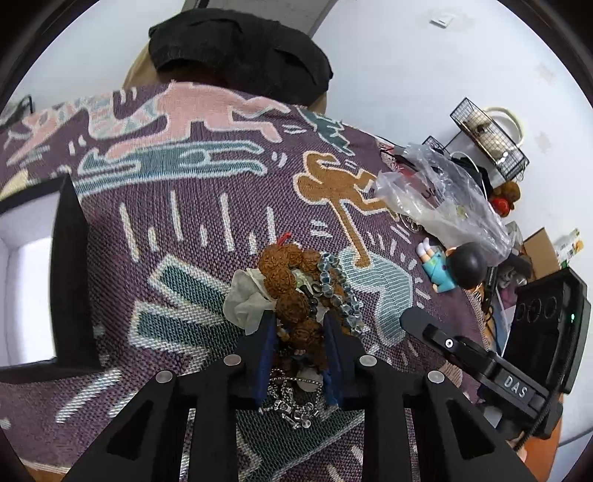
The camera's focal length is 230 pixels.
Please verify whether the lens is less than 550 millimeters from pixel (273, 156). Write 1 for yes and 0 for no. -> 1
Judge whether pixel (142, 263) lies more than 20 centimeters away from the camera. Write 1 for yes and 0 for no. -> 0
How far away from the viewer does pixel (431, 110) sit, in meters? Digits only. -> 0.640
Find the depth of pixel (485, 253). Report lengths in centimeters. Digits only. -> 28.7
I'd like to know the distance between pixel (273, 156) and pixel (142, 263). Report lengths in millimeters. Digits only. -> 201
